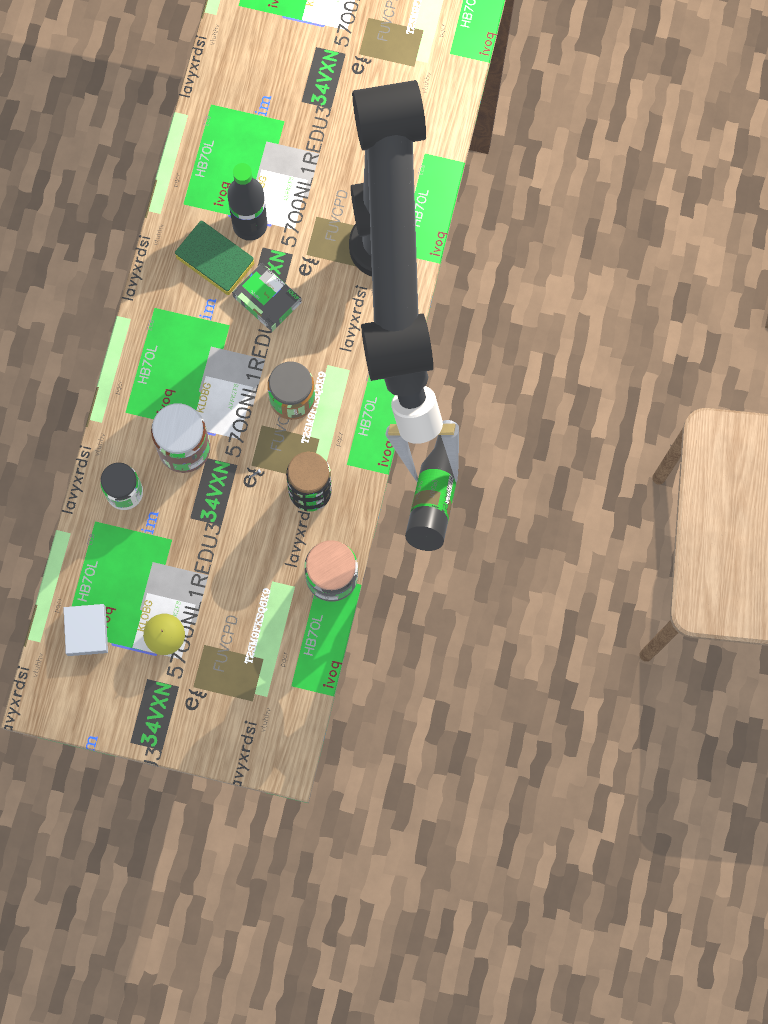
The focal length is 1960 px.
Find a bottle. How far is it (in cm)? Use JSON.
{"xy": [247, 204], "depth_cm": 319.6}
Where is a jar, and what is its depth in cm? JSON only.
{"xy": [331, 571], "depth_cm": 311.4}
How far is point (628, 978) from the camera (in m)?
3.922
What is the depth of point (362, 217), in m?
3.115
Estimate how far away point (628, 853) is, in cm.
397.6
